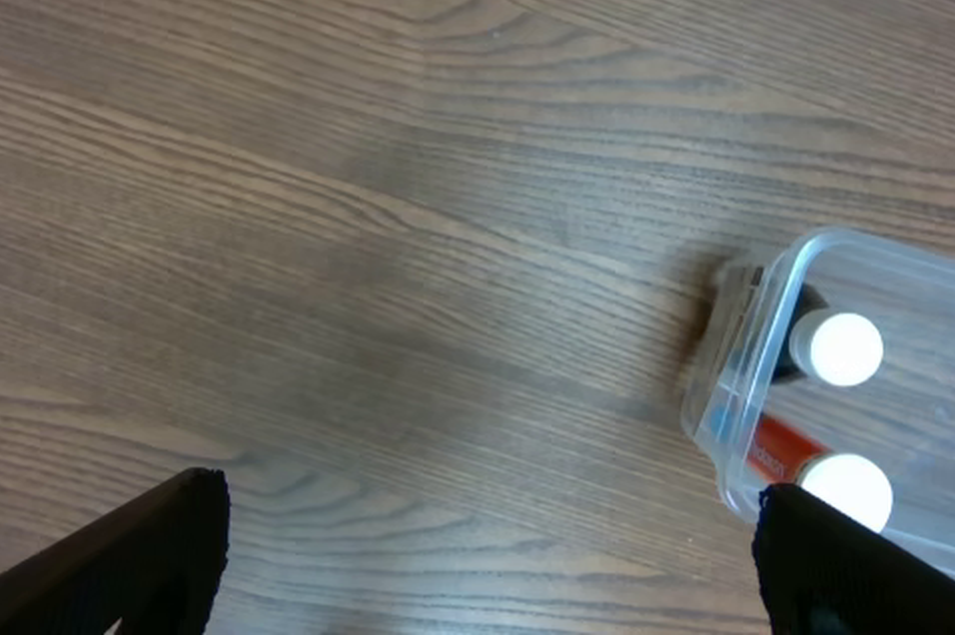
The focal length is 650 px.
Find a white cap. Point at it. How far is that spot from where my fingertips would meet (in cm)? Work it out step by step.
Where the fingertips would meet: at (484, 506), depth ~ 9.5 cm
White cap: at (836, 338), depth ~ 25.8 cm
Forward = object depth - fingertip depth = 25.8 - 9.5 = 16.3 cm
Right of the fingertips ~ 13.9 cm
Down from the fingertips ~ -0.9 cm
Distance = sqrt(forward**2 + right**2 + down**2) = sqrt(16.3**2 + 13.9**2 + (-0.9)**2) = 21.4 cm
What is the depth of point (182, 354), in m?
0.363
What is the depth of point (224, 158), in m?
0.360
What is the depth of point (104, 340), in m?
0.361
